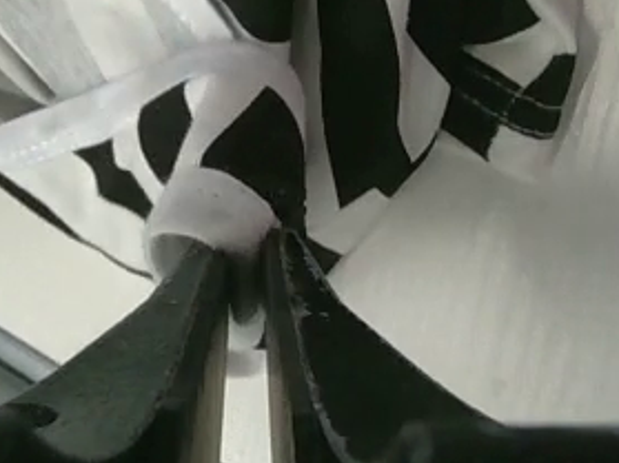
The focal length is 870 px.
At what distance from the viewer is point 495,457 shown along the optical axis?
3.8 centimetres

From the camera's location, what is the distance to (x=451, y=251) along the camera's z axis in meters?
0.21

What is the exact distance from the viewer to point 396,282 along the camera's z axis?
222mm

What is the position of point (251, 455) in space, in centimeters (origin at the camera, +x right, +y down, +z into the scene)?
(-1.7, 6.2, 25.4)

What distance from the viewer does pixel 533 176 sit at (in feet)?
0.66

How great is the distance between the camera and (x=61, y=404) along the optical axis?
0.255 ft

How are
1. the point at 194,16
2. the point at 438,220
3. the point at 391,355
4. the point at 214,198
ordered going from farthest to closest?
the point at 438,220 → the point at 194,16 → the point at 214,198 → the point at 391,355

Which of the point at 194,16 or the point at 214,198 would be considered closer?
the point at 214,198

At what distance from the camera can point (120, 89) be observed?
0.649 ft

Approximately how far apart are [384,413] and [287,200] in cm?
7.5

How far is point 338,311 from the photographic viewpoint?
0.11 meters

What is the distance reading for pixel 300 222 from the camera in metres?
0.15

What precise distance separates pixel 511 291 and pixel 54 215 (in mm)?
118

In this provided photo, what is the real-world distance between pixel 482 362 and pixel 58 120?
11.8 centimetres

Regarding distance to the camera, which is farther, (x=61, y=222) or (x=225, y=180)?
(x=61, y=222)

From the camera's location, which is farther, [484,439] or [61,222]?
[61,222]

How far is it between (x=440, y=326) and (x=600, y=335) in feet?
0.12

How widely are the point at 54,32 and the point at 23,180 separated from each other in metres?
0.04

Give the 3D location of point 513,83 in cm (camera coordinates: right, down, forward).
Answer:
(4.5, -3.3, 19.3)

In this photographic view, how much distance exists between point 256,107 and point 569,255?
8.4 centimetres

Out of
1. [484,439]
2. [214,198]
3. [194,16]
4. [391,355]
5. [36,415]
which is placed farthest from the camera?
[194,16]

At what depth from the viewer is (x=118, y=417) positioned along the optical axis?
0.07 metres

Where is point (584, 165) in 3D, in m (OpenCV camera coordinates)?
(0.061, -0.015, 0.194)
